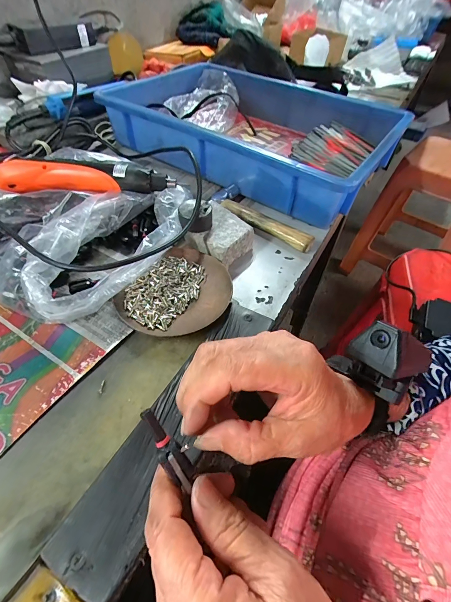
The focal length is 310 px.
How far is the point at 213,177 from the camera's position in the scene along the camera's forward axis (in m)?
0.462

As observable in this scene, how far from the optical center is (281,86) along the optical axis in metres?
0.585

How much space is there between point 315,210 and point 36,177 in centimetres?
34.3

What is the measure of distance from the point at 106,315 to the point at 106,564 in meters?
0.188

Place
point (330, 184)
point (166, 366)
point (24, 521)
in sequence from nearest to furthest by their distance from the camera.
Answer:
point (24, 521), point (166, 366), point (330, 184)

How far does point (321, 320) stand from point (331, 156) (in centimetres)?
79.4

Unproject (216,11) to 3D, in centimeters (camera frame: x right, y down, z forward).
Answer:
(-2.3, -75.7, 79.9)

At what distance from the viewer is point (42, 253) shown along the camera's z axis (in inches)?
11.19

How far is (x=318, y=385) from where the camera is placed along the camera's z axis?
156 millimetres

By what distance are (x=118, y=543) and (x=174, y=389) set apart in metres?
0.099

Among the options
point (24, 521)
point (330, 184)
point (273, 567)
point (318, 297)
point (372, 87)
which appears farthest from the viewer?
point (318, 297)

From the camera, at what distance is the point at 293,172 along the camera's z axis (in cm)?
36.3

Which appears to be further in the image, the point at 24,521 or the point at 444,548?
the point at 24,521

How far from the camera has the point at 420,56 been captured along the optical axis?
3.613 ft

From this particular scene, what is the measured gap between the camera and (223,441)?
0.158m

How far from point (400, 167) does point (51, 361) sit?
115.4 cm

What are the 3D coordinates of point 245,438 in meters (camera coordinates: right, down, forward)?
(0.010, 0.070, 0.156)

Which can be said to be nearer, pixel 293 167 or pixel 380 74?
pixel 293 167

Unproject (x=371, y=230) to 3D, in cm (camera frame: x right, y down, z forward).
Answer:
(55.3, -26.9, 115.9)

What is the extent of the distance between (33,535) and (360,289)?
1.363 m

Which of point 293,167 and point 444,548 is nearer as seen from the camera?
point 444,548

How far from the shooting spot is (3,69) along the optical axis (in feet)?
1.747

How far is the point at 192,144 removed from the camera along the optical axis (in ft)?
1.430
